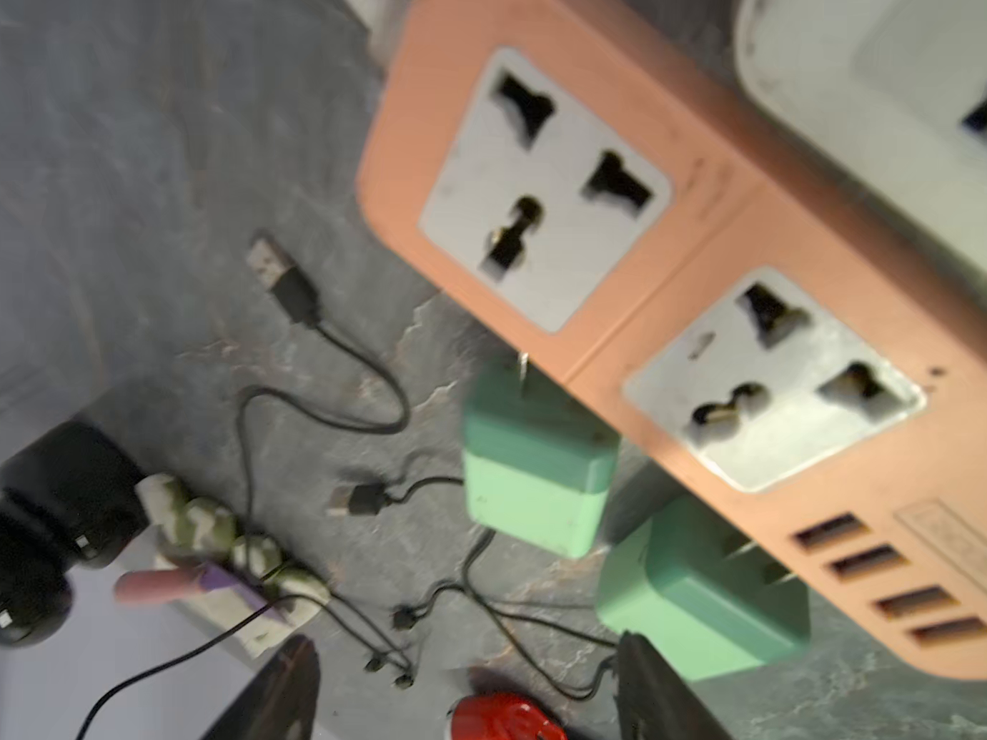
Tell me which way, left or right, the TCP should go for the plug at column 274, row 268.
left
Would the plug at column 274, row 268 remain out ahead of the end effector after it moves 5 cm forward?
yep
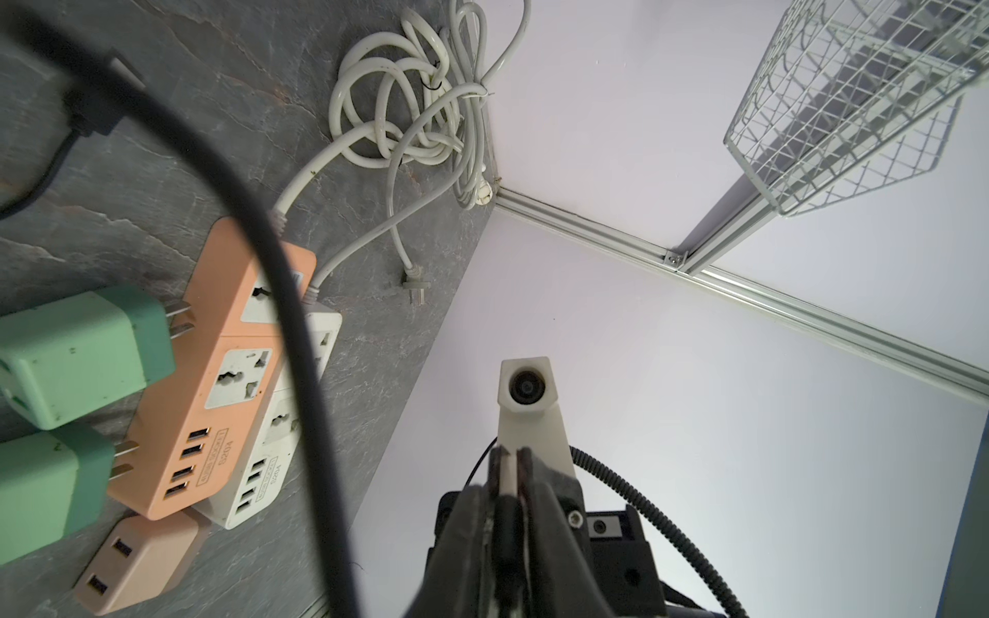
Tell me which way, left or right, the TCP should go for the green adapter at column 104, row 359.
left
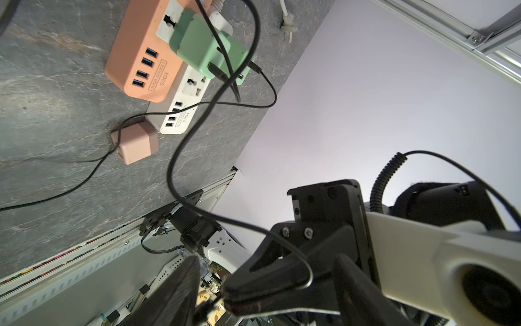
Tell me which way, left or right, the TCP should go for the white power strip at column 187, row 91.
left
